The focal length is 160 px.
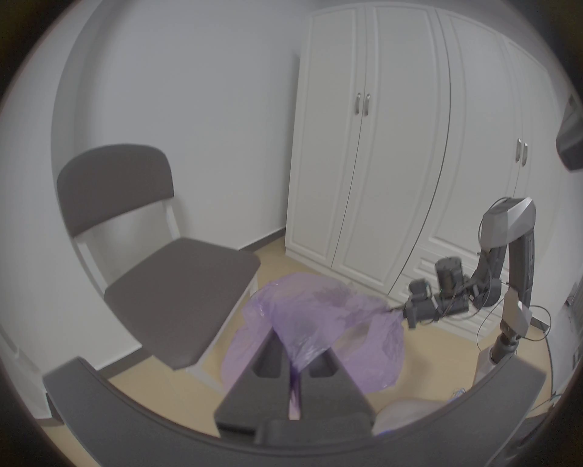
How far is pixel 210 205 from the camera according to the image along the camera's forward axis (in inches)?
32.15

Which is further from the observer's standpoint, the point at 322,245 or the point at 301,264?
the point at 301,264

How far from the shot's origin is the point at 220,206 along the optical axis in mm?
870

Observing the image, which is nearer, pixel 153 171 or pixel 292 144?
pixel 153 171

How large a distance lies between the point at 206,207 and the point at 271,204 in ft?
1.791

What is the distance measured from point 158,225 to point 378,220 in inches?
42.43

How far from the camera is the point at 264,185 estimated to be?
1.100m

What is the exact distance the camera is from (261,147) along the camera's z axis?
0.950m

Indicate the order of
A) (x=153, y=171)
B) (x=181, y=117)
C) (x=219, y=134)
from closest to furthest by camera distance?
(x=153, y=171) < (x=181, y=117) < (x=219, y=134)

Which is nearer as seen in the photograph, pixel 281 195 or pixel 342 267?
pixel 342 267

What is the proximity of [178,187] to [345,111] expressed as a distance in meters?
0.890

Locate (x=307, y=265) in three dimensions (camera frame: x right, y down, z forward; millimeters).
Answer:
(112, 235, 1147)

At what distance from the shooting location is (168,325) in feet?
0.799

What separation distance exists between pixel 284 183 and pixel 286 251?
0.555 m

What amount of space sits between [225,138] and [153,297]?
805mm

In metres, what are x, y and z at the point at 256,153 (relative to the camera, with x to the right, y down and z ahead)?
(-0.232, -0.516, 0.938)

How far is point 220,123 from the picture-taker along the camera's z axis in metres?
0.677

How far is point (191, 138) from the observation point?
0.595m

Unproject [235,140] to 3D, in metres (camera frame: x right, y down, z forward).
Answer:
(-0.324, -0.528, 0.788)

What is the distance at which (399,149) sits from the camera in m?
0.564

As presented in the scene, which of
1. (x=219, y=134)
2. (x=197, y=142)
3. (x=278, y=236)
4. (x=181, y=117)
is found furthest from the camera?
(x=278, y=236)

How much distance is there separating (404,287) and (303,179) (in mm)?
862

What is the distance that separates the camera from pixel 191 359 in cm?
20.4
